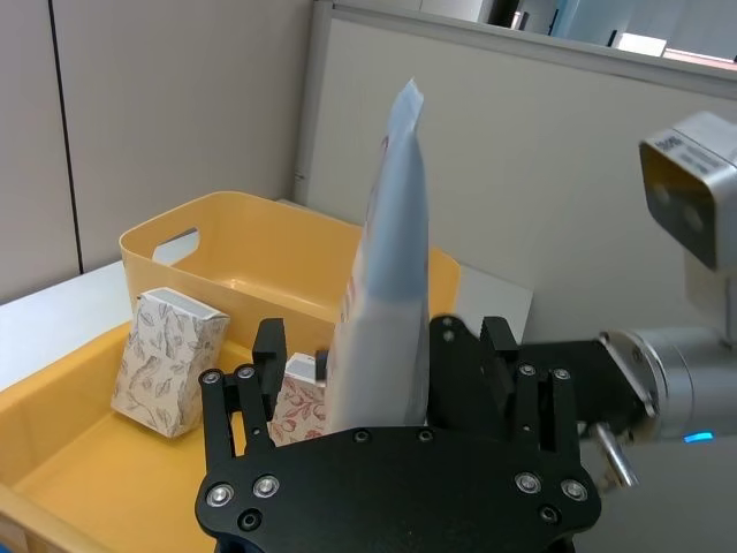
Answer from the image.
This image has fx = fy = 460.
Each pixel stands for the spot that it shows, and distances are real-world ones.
How far does the spot at (x=606, y=454) sit from the spot at (x=618, y=204)?
Answer: roughly 500 millimeters
Is it the case that the spot at (x=606, y=454) is closer to the camera than the spot at (x=706, y=161)?
Answer: nope
The spot at (x=97, y=262) farther than the spot at (x=466, y=515) by?
Answer: roughly 407 millimeters
